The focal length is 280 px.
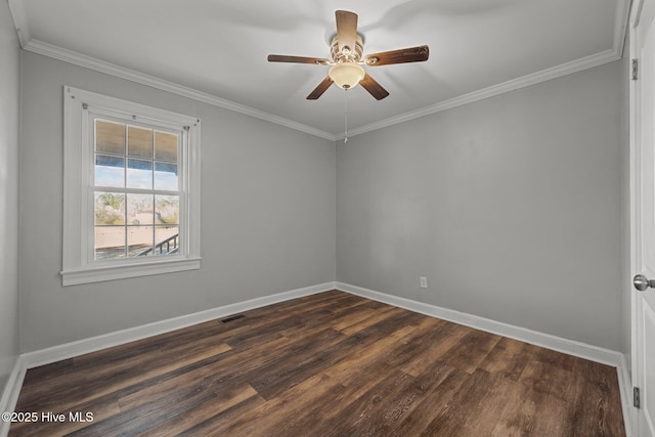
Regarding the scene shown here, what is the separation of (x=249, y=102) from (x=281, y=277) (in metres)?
2.32

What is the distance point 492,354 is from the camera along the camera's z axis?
2.45m

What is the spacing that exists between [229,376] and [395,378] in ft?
4.08

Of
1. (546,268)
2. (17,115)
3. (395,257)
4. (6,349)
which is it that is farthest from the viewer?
(395,257)

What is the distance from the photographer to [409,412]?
5.65ft

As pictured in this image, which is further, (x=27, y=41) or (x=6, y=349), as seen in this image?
(x=27, y=41)

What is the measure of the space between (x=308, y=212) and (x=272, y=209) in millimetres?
634

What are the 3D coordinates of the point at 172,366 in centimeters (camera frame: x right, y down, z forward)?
(-124, 119, 224)

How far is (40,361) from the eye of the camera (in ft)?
7.36

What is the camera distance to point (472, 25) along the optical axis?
79.0 inches

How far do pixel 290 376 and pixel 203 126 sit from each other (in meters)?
2.72

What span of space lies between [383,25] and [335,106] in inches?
58.6

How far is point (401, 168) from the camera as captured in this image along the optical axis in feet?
12.3

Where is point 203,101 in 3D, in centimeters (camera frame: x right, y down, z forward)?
(-141, -132, 317)

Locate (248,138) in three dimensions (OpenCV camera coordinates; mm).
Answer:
(-1012, -1018, 3572)

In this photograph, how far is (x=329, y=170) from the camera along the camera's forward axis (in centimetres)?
455

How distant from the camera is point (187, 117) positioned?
3051 millimetres

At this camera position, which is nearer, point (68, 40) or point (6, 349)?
point (6, 349)

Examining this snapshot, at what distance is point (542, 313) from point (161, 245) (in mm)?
3851

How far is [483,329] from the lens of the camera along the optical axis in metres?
2.97

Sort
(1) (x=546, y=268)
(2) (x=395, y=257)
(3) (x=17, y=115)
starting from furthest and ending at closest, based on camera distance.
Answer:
(2) (x=395, y=257) → (1) (x=546, y=268) → (3) (x=17, y=115)

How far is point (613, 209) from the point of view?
2281 millimetres
